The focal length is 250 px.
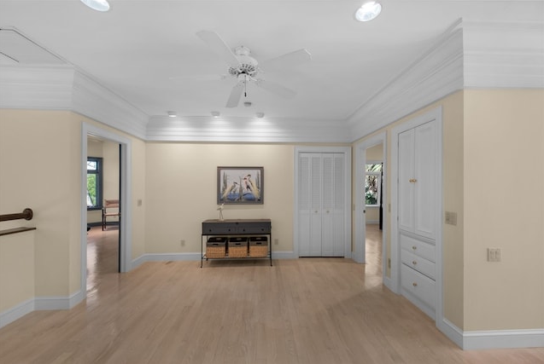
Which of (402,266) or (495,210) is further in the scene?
(402,266)

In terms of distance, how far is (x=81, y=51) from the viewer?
2528 mm

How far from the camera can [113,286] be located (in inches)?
148

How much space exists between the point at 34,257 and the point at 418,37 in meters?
4.67

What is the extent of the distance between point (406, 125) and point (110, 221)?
9.11m

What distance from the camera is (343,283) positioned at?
3.84 meters

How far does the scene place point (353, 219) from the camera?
16.9 ft

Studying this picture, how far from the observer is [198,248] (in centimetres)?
503

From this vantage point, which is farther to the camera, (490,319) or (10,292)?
(10,292)

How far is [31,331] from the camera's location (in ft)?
8.46

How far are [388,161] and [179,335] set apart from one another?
3.40 metres

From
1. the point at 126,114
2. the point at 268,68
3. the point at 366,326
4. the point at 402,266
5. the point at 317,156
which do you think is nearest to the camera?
the point at 268,68

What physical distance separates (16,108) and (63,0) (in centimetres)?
191

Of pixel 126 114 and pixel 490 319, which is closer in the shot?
pixel 490 319

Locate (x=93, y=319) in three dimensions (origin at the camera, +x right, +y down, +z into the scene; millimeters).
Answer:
(-1970, 1517, 2807)

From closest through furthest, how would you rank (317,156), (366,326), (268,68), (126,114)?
1. (268,68)
2. (366,326)
3. (126,114)
4. (317,156)

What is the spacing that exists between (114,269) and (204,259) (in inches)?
60.6

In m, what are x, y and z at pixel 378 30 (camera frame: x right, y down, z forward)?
(0.90, -1.28, 2.14)

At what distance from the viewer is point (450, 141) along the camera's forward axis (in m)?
2.46

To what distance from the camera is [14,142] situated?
2945mm

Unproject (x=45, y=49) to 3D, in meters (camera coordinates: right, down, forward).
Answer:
(-2.23, -1.30, 2.51)

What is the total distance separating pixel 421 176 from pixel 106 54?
365 centimetres

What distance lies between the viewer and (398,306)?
3.12 metres
